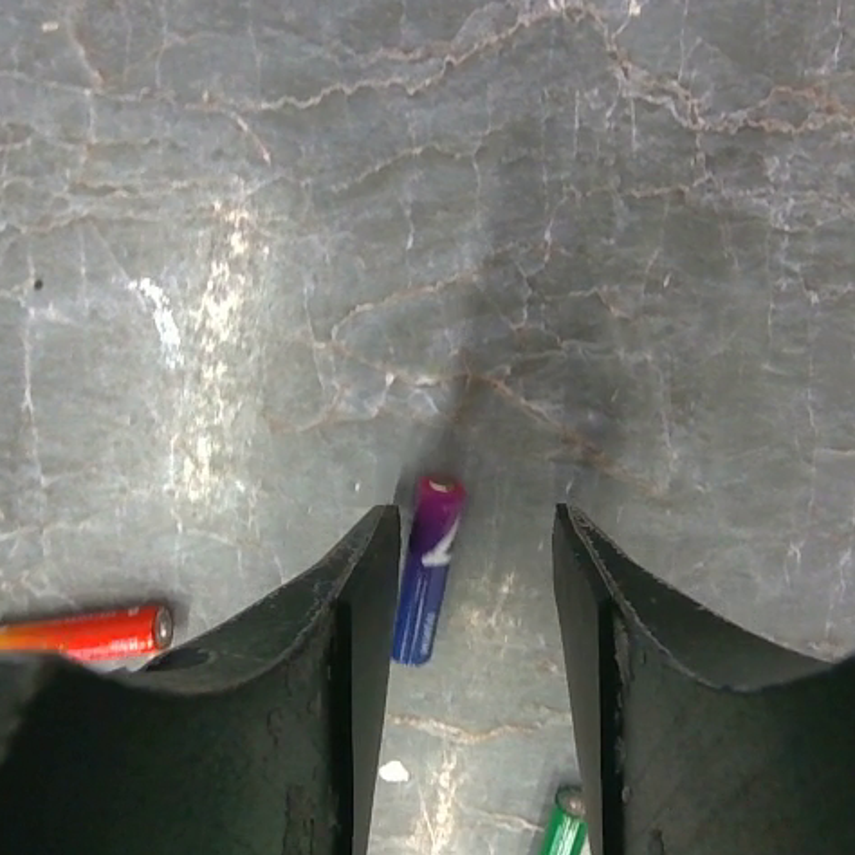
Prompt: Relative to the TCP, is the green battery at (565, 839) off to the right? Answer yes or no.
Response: Yes

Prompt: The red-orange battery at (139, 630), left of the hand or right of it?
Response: Left

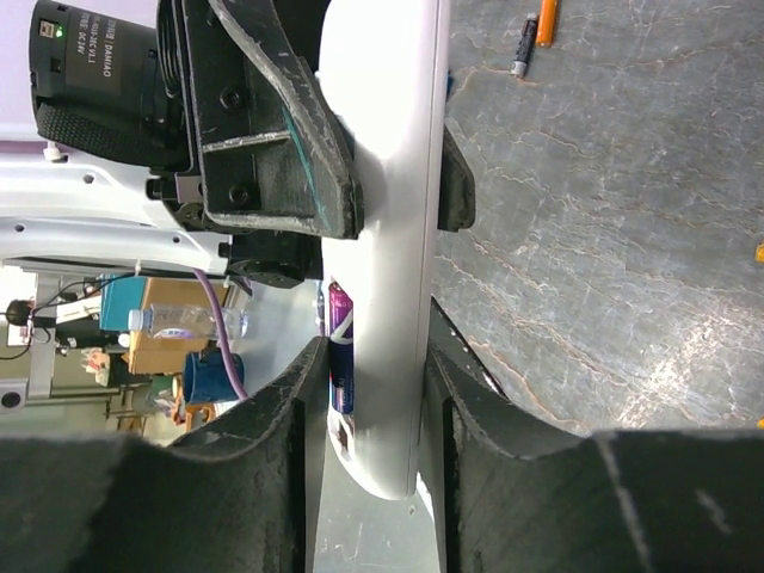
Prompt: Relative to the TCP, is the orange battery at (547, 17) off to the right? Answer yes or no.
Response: Yes

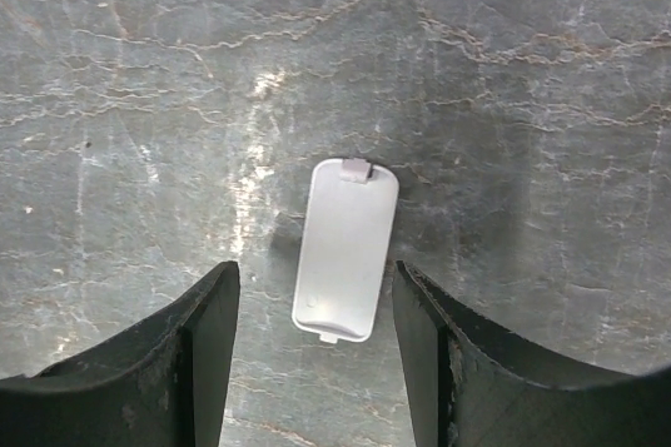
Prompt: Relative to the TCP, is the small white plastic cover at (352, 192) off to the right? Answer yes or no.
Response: Yes

